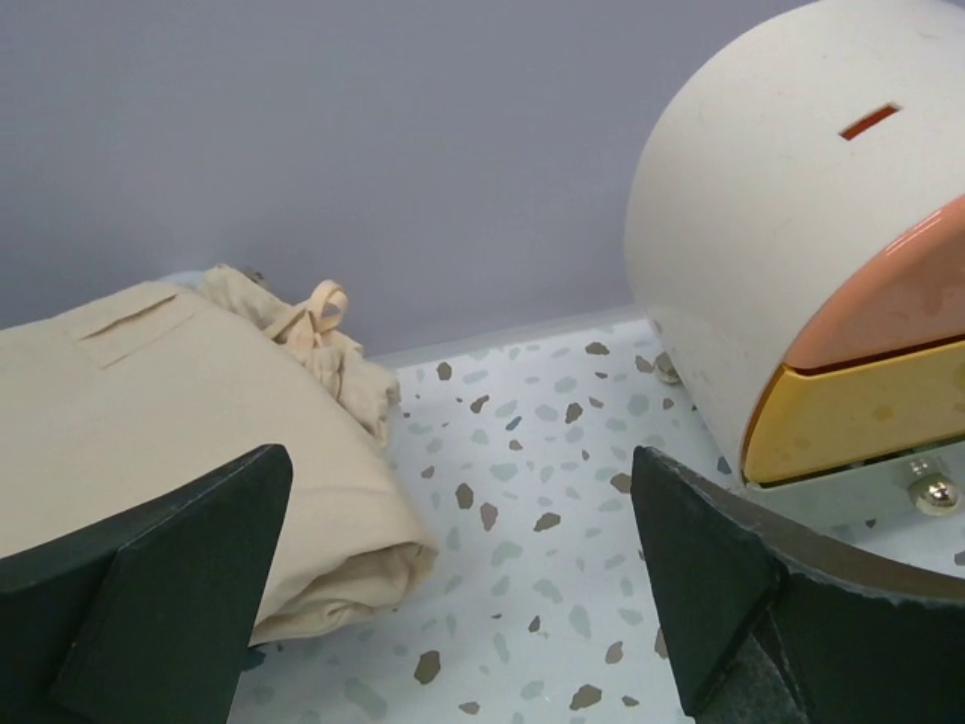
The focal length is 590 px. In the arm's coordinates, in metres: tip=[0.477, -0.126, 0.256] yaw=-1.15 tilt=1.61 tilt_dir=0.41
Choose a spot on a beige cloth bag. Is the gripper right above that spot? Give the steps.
Beige cloth bag: pixel (131, 392)
Where the gripper would land: (527, 714)
Gap right in the picture ≈ -0.201 m
Gap up in the picture ≈ 0.131 m
Picture right, in the arm's axes = (cos(yaw), sin(yaw)) = (cos(-1.15), sin(-1.15)) = (0.408, -0.913)
Picture up, in the arm's axes = (-sin(yaw), cos(yaw)) = (0.913, 0.408)
Move = gap right * picture right + gap up * picture up = -0.201 * (0.408, -0.913) + 0.131 * (0.913, 0.408) = (0.038, 0.237) m
Goal = tip + move = (0.477, -0.126) + (0.038, 0.237) = (0.515, 0.111) m
Distance to move = sqrt(0.038^2 + 0.237^2) = 0.240 m
Lined up (within 0.02 m)? 0.240 >= 0.02, so no
